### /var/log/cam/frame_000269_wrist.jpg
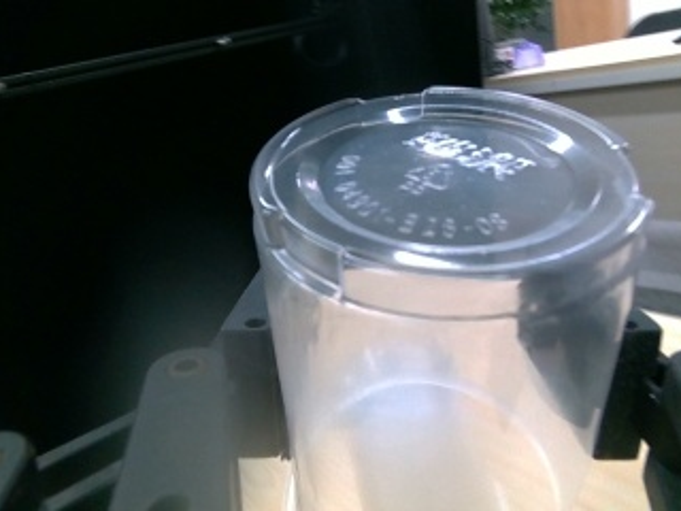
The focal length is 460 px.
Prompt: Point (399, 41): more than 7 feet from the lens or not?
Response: No.

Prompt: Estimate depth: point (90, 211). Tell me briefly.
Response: Depth: 3.6 feet.

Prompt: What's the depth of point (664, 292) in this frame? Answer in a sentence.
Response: I'd say 4.9 feet.

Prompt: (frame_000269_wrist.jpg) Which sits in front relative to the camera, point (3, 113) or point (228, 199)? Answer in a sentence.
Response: Point (3, 113) is closest.

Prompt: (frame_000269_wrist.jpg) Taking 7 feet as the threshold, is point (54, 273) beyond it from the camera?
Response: No.

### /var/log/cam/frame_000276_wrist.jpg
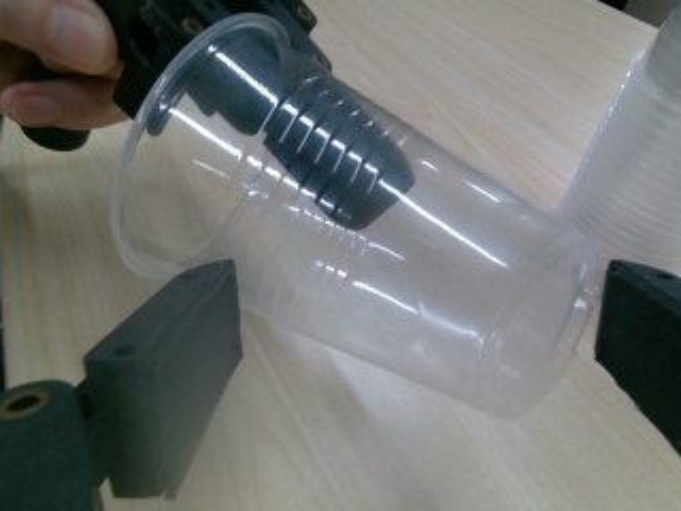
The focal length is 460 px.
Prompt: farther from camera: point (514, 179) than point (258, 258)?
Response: Yes.

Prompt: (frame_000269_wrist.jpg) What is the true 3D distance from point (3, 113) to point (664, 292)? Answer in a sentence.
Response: The distance is about 6.2 feet.

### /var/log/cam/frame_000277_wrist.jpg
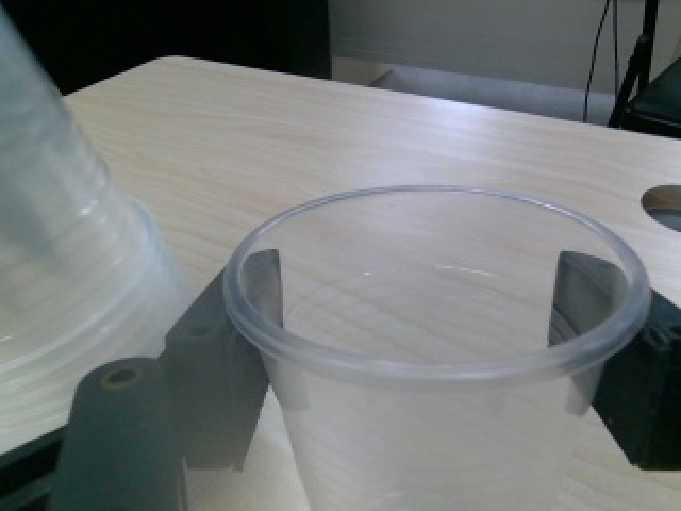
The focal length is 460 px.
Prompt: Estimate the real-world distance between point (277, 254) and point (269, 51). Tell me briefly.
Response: Roughly 3.9 feet in a straight line.

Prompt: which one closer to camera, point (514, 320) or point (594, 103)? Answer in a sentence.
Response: That's point (514, 320).

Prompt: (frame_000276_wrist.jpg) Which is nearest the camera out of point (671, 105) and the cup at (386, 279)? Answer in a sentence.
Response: The cup at (386, 279) is closer to the camera.

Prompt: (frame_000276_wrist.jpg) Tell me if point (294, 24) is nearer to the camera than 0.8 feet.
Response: Yes.

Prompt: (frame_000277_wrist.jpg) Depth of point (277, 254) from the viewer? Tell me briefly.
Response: Depth: 0.4 feet.

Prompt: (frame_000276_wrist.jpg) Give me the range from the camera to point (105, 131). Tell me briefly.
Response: Somewhere near 1.0 feet.

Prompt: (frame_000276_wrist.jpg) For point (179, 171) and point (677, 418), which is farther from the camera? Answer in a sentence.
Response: The more distant is point (179, 171).

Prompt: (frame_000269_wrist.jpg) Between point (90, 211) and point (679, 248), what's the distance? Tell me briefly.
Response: 5.5 feet or so.

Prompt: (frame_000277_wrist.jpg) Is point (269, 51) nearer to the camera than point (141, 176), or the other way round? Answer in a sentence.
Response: The nearer one is point (141, 176).

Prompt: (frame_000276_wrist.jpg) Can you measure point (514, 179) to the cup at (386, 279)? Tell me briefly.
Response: Close to 0.6 feet.

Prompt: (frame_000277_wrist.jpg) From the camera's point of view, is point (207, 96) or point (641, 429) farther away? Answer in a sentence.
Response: It would be point (207, 96).

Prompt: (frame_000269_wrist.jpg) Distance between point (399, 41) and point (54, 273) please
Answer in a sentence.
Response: It comes to 3.3 feet.

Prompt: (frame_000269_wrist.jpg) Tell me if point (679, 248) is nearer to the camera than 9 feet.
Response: Yes.

